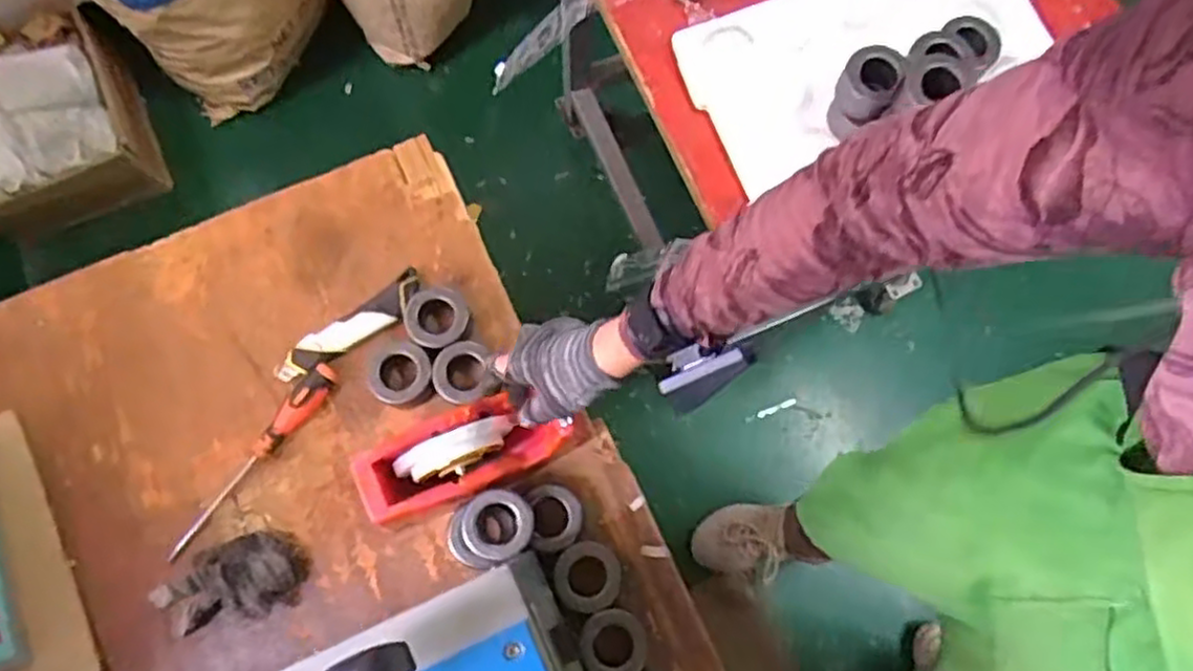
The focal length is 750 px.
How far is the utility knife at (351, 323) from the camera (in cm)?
75.6
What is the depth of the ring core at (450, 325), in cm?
74.4
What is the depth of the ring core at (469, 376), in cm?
73.7
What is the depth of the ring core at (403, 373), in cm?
73.6
